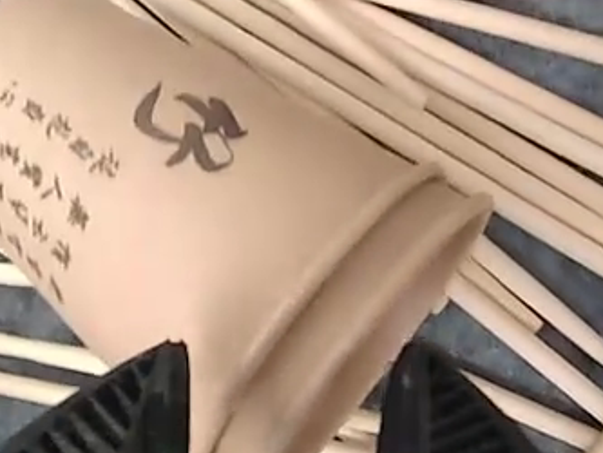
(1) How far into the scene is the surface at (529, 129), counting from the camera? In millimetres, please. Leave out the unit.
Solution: 187
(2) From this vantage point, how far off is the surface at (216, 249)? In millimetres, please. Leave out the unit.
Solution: 133
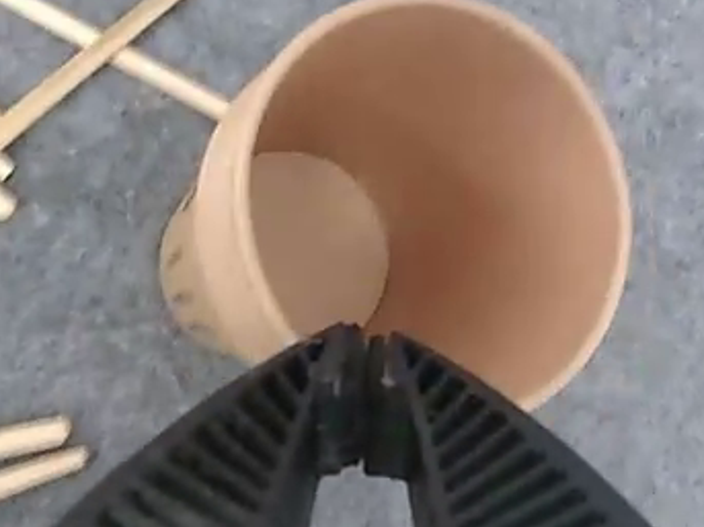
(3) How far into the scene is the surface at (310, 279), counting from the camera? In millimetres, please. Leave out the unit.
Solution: 251
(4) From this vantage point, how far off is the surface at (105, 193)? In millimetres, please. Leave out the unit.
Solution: 243
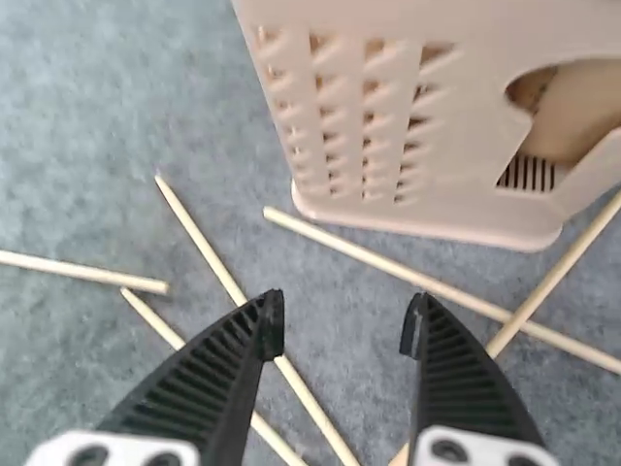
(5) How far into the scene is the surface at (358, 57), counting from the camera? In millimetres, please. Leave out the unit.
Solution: 123
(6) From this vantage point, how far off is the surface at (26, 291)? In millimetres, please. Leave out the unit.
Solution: 243
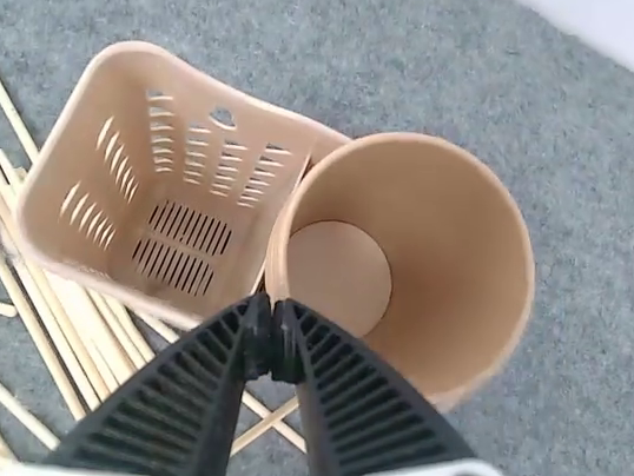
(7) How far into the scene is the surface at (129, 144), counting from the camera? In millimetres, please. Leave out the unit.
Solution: 218
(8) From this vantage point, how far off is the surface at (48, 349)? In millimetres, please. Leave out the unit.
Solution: 285
